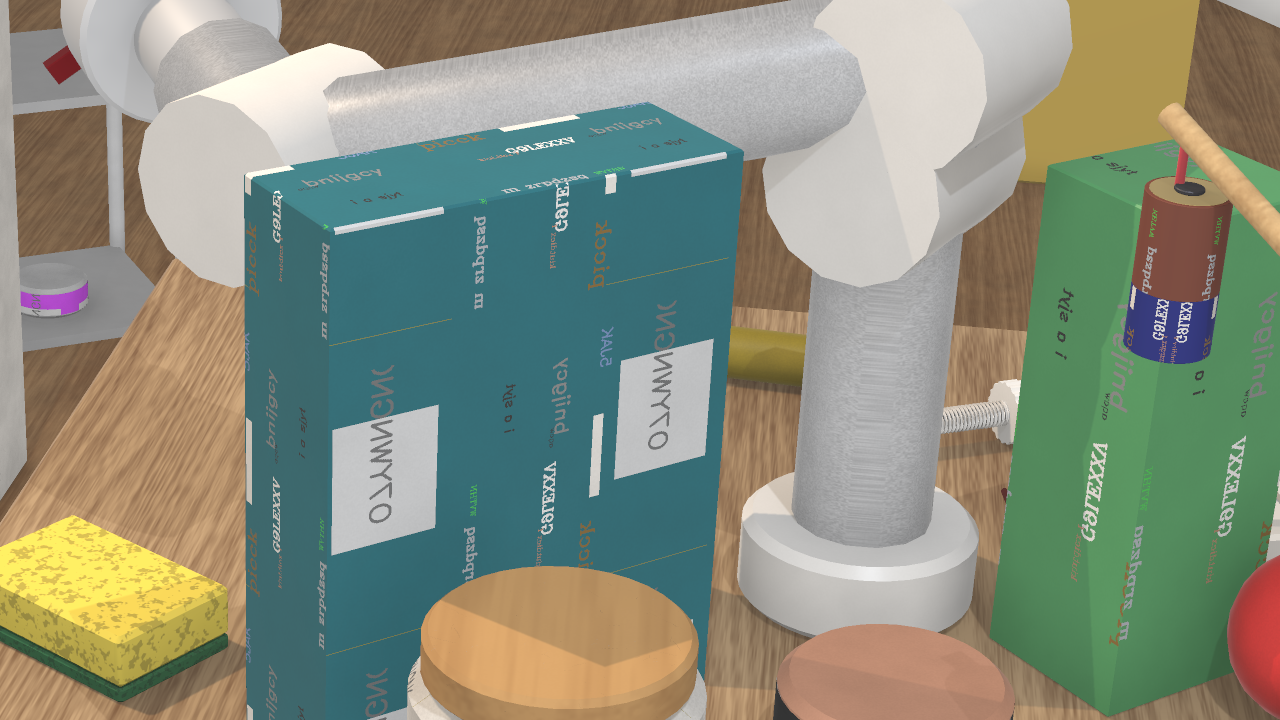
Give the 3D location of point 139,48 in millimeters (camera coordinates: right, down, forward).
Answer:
(-199, -124, 1088)

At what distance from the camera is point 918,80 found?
3.172 feet

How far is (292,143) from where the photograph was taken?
0.971 m

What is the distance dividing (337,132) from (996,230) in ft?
8.375

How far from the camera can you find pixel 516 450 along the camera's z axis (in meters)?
0.872

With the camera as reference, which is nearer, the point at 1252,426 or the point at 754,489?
the point at 1252,426

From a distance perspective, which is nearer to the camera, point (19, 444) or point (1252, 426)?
point (1252, 426)

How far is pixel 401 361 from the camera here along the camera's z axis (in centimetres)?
83.2

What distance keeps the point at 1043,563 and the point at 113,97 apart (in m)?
0.415

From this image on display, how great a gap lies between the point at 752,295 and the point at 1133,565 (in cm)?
224.4

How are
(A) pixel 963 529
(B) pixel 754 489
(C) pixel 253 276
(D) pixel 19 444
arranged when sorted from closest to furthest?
1. (C) pixel 253 276
2. (A) pixel 963 529
3. (B) pixel 754 489
4. (D) pixel 19 444

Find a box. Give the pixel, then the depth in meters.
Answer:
[1136, 450], 0.983 meters

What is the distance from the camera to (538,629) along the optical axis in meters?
0.807

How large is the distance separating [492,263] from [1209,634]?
35.7cm

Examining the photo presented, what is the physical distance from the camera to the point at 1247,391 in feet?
3.277

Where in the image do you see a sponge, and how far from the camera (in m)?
[107, 608], 1.004 m

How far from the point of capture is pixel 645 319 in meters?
0.884

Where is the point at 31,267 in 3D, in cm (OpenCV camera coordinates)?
(-68.4, -10.4, 307.4)

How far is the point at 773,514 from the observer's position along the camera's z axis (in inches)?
42.70
